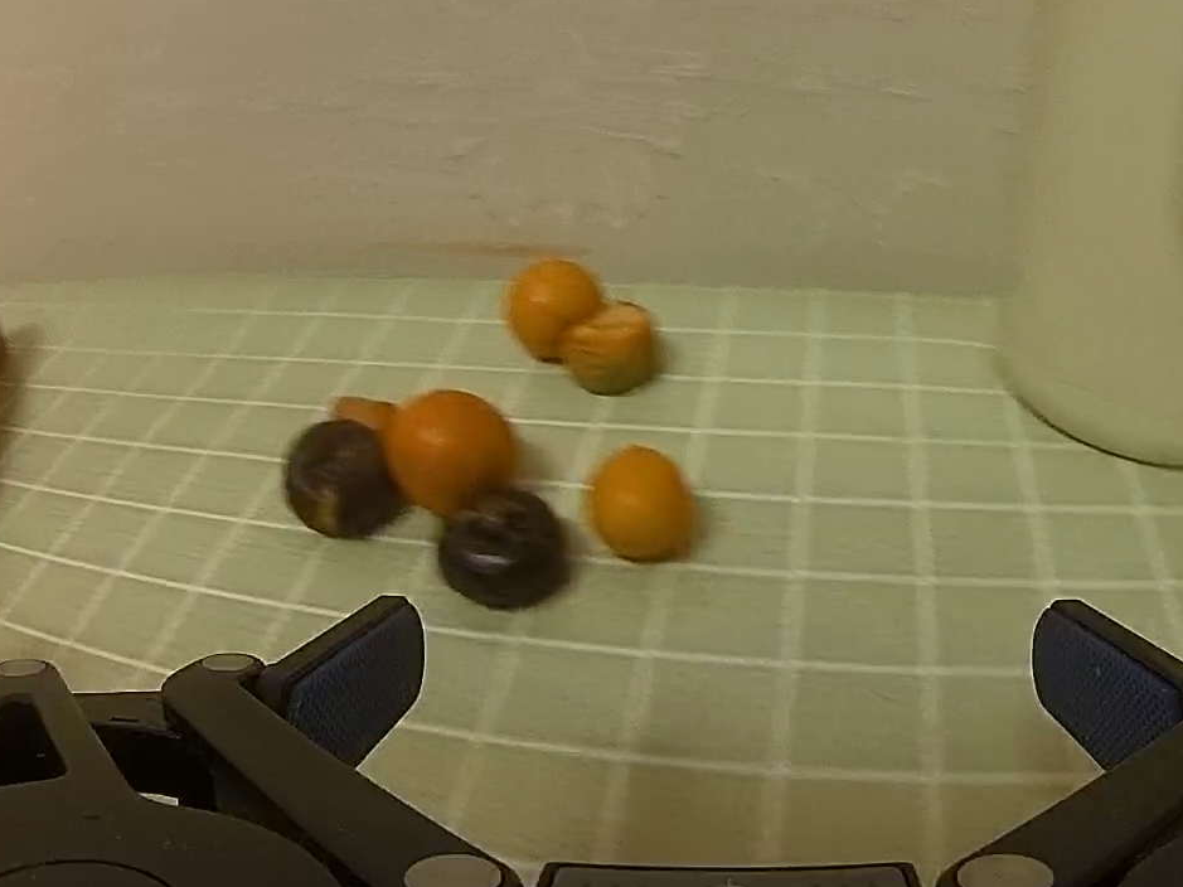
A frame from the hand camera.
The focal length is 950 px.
[request] Along the camera's left-right direction, which way would the small orange fruit at x=643, y=508 have to move to get farther from the dark fruit at x=342, y=490: left or right?
[reply] Right.
[request] If you traced a finger across the picture starting from its left side, would it hit the dark fruit at x=342, y=490 after the small orange fruit at x=643, y=508?
[reply] No.
